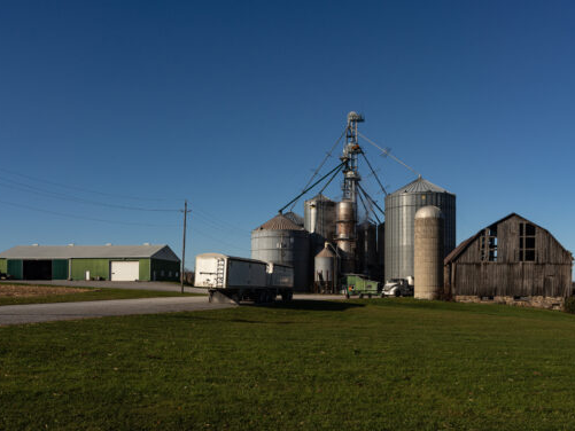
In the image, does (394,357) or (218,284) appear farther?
(218,284)

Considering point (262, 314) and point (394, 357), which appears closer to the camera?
point (394, 357)

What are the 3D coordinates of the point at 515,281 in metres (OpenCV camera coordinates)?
(24.35, 7.05, 58.65)

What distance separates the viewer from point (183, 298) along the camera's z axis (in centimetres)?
4587

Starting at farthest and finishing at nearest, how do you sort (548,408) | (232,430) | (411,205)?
1. (411,205)
2. (548,408)
3. (232,430)

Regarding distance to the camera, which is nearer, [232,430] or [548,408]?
[232,430]

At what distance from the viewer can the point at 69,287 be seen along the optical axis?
199ft

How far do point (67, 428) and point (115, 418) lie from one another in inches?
30.9

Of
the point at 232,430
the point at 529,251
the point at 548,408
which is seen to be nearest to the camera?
the point at 232,430

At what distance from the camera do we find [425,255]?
204ft

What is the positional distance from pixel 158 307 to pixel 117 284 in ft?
138

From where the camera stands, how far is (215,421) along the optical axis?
9070 millimetres

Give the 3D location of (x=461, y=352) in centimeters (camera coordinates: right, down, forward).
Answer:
(552, 434, 1740)

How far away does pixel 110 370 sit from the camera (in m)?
12.4

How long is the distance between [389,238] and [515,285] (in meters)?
19.2

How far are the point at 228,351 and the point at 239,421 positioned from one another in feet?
22.2

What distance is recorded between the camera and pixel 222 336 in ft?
63.8

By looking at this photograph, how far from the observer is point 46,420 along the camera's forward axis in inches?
345

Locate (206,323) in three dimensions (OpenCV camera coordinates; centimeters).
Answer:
(-357, 475, 2409)

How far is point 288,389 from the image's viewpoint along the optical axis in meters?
11.4

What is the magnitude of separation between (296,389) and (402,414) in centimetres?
249

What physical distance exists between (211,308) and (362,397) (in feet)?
77.1

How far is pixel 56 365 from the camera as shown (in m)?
12.6
